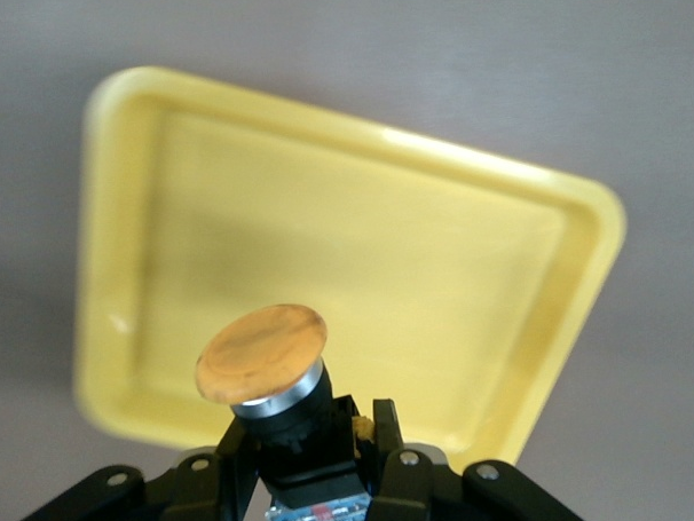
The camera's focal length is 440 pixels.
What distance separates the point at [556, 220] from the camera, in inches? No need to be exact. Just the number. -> 12
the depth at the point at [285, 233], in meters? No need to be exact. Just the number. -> 0.31
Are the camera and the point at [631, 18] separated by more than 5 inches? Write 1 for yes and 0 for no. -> 1
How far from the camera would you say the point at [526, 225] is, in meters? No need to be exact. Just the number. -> 0.31
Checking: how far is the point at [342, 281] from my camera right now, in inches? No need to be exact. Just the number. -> 13
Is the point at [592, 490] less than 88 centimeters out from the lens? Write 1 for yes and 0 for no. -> 1
